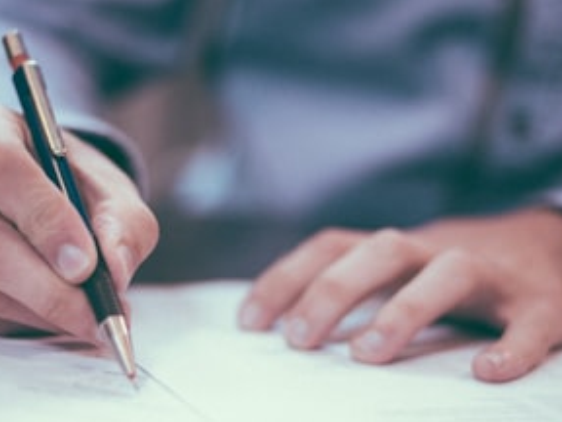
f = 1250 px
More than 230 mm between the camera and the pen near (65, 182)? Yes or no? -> Yes
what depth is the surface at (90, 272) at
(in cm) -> Roughly 42.0 cm
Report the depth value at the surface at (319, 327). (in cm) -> Roughly 46.8 cm
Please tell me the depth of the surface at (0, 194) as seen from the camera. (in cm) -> Roughly 42.7 cm
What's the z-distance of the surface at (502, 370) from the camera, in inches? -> Roughly 17.7 in
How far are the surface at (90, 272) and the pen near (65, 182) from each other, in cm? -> Roughly 4.4 cm
